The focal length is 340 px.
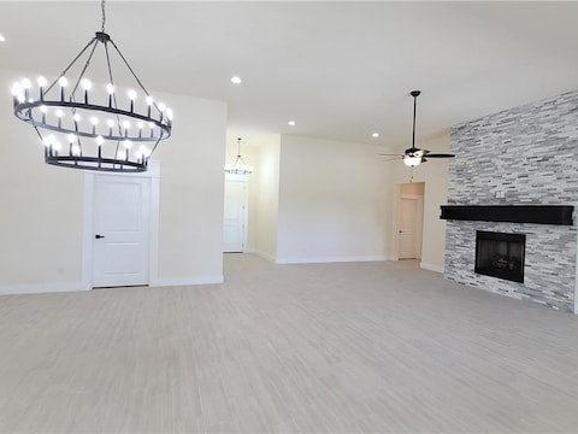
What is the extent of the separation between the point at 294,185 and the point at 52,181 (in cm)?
523

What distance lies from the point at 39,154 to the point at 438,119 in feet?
23.2

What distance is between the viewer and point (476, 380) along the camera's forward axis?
2.88 m

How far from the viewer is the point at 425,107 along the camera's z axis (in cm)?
598

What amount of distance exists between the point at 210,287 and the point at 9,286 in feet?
9.74

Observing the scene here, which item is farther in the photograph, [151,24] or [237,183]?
[237,183]

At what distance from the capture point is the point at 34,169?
529cm

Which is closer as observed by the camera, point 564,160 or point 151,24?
point 151,24

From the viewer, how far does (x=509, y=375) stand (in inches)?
117

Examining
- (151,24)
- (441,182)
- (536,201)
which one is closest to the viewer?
(151,24)

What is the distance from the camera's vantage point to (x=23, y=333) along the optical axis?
3.73 metres

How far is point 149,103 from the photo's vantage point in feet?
8.77

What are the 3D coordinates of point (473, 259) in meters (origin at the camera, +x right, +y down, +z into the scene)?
(3.70, 0.85, 6.65)

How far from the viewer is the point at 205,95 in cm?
596

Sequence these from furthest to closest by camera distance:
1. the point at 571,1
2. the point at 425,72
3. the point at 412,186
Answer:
1. the point at 412,186
2. the point at 425,72
3. the point at 571,1

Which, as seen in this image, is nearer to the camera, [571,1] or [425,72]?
[571,1]

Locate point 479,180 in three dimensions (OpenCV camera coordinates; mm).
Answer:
(3738, -719, 6503)

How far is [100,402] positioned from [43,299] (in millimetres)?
3378

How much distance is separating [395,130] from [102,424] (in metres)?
7.48

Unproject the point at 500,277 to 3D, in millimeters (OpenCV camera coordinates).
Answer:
(3889, 1117, 6100)

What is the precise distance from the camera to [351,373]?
2.98 metres

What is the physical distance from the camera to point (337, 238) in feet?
30.8

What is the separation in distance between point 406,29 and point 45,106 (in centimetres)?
330
